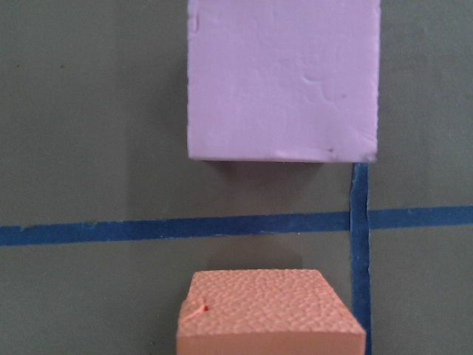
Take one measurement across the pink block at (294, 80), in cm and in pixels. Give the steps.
Actual size ≈ 6.1 cm
Opposite edges: (188, 80), (378, 80)
Apparent size = 378 - 188 = 190 px
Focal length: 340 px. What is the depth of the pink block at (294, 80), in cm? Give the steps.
Distance = focal length · actual size / apparent size = 340 · 6.1 / 190 = 10.9 cm
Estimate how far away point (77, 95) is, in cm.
16.6
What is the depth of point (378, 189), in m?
0.173
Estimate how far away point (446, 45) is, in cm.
17.2
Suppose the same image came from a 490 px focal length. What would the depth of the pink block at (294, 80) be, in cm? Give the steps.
Distance = focal length · actual size / apparent size = 490 · 6.1 / 190 = 15.7 cm
